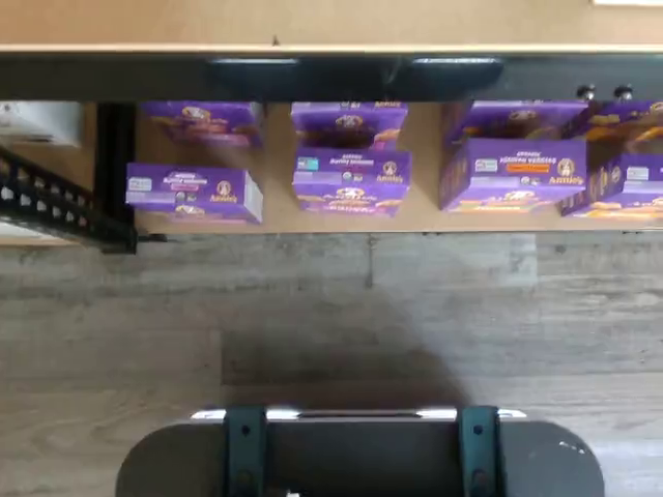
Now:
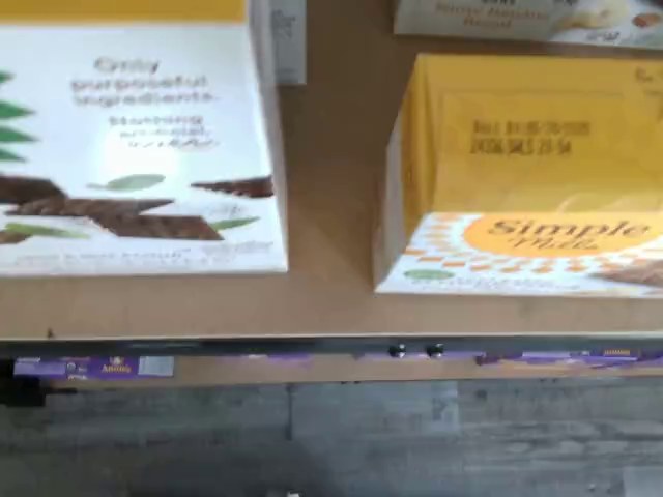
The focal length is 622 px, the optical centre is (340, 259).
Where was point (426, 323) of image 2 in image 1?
[644, 36]
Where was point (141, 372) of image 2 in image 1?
[246, 203]
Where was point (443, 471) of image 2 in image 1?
[519, 320]
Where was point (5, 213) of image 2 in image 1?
out of view
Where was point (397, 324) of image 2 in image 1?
[615, 36]
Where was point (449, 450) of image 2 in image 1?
[525, 301]
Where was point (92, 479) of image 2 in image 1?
[185, 321]
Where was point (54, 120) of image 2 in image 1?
out of view
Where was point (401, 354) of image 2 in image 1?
[590, 96]
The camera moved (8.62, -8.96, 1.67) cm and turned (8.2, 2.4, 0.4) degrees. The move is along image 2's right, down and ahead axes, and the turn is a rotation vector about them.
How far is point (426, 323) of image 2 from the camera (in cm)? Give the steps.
In image 1: (644, 36)
Lens distortion: small
Corrected for the turn = (644, 36) rotated by (-8.2, -2.4, -0.4) degrees = (600, 133)
Parallax in y = 133 - 323 = -190 px
Pixels from centre = 133 - 259 = -126 px
Depth = (focal length * move down - pixels from centre * move ahead) / parallax = (622 * (-8.96) - (-126) * 1.67) / (-190) = (-5573.12 - (-210.42)) / (-190) = -5362.7 / (-190) = 28.2 cm
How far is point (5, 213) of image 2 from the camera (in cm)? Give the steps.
In image 1: out of view, so can't triangulate
Depth: about 18.1 cm
